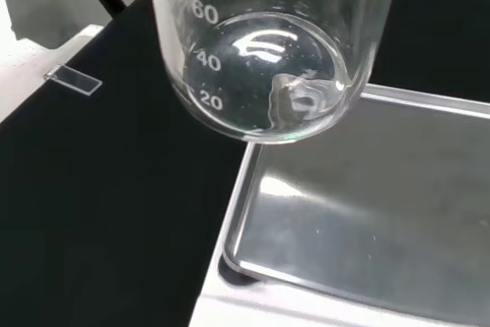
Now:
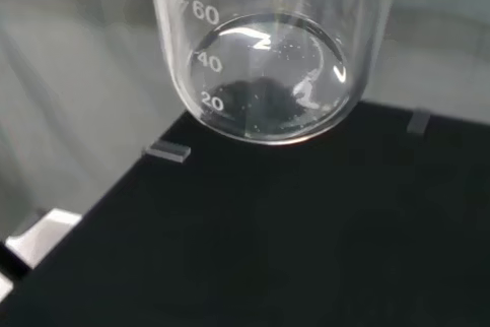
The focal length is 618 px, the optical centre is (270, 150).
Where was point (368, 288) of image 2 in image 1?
[414, 30]
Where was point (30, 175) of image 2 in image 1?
out of view
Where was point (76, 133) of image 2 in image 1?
out of view
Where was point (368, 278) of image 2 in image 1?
[414, 23]
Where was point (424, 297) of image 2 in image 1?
[459, 38]
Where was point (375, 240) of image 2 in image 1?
out of view
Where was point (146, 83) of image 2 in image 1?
out of view
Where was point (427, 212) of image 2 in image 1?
out of view
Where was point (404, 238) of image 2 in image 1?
out of view
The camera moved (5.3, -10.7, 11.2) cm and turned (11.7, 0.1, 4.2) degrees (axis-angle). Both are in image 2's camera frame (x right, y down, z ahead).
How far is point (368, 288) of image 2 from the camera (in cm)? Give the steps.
Same point in image 1: (414, 30)
Lens distortion: small
With the camera's turn undone = (414, 30) rotated by (-11.7, -0.1, -4.2) degrees = (406, 148)
Disparity in y = 148 − 288 = -140 px
Pixels from centre = 148 − 150 = -2 px
Depth = (focal length × move down − pixels from centre × move ahead) / disparity = (618 × (-10.7) − (-2) × 11.2) / (-140) = (-6612.6 − (-22.4)) / (-140) = -6590.2 / (-140) = 47.1 cm
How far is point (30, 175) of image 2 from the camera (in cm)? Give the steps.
Same point in image 1: out of view, so can't triangulate
Depth by eye ≈ 151.3 cm
